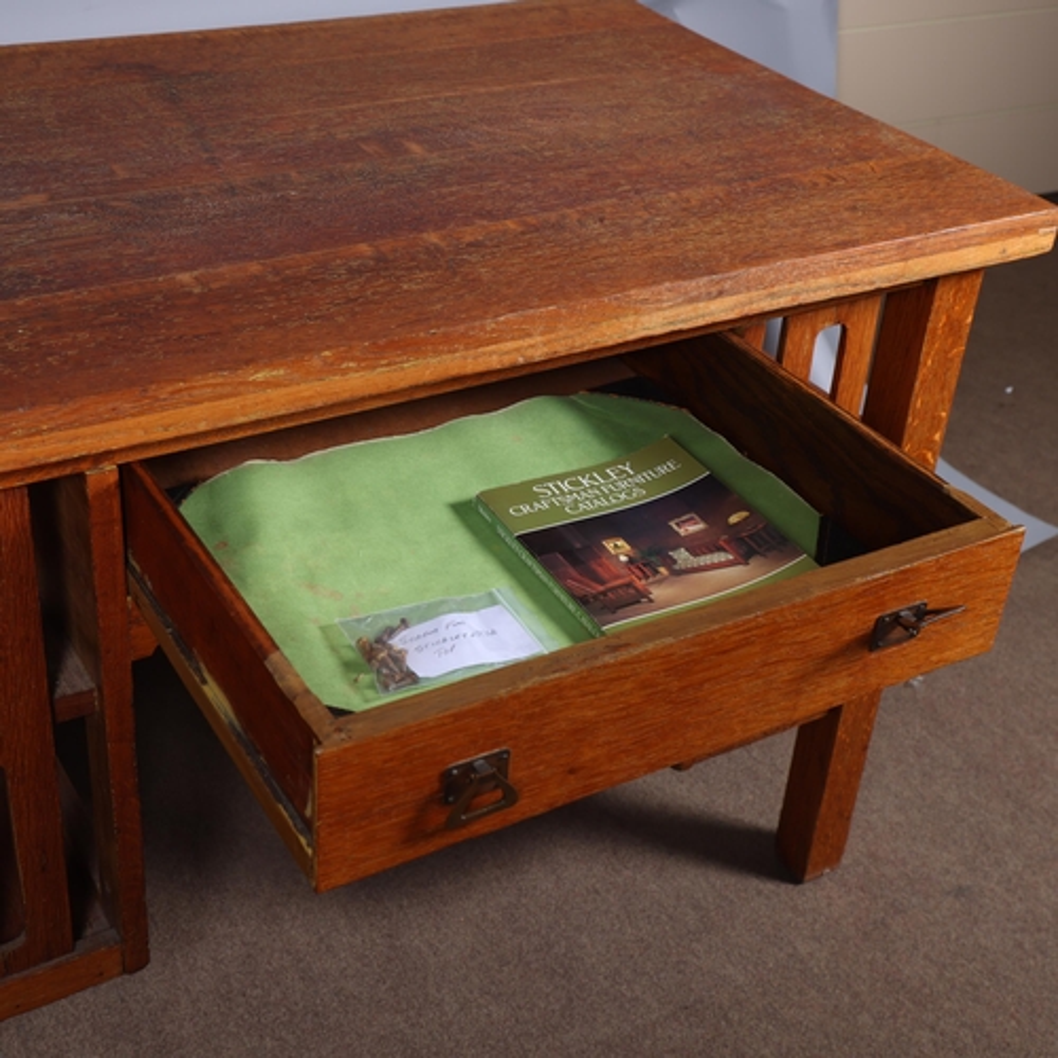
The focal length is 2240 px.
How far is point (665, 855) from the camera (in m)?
2.19
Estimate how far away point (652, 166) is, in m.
1.94
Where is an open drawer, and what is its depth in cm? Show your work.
Location: (599, 680)
Endpoints: (206, 712), (1018, 534)
Size in pixels = √((1018 - 206)² + (712 - 534)²) = 831 px
Actual size ≈ 60.6 cm
Distance from the camera = focal length × actual size / size in pixels = 2240 × 60.6 / 831 = 163.4 cm
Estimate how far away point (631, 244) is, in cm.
178.8
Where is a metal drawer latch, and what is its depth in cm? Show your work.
Location: (906, 623)
Endpoints: (870, 637), (963, 606)
Size in pixels = √((963 - 870)² + (637 - 606)²) = 98 px
Actual size ≈ 7.4 cm
Distance from the camera = focal length × actual size / size in pixels = 2240 × 7.4 / 98 = 169.1 cm
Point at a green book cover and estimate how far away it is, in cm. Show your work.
Location: (637, 534)
Endpoints: (481, 513), (811, 559)
Size in pixels = √((811 - 481)² + (559 - 513)²) = 333 px
Actual size ≈ 27.7 cm
Distance from the camera = focal length × actual size / size in pixels = 2240 × 27.7 / 333 = 186.3 cm
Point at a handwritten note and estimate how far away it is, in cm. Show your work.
Location: (466, 642)
Endpoints: (394, 644), (530, 635)
Size in pixels = √((530 - 394)² + (644 - 635)²) = 136 px
Actual size ≈ 10.5 cm
Distance from the camera = focal length × actual size / size in pixels = 2240 × 10.5 / 136 = 172.9 cm
